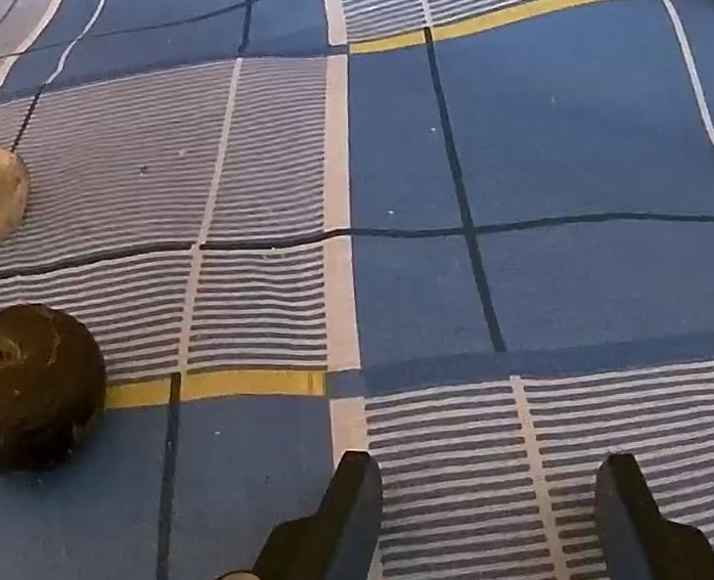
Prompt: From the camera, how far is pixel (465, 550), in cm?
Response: Around 11.1 cm.

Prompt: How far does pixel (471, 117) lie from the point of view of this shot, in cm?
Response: About 20.4 cm.

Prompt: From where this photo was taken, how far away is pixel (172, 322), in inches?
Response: I'd estimate 6.2 in.

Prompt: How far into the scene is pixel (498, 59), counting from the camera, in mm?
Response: I'd say 220 mm.

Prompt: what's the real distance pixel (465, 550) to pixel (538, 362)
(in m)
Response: 0.048 m or so.

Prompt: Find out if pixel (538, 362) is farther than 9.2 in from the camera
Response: no

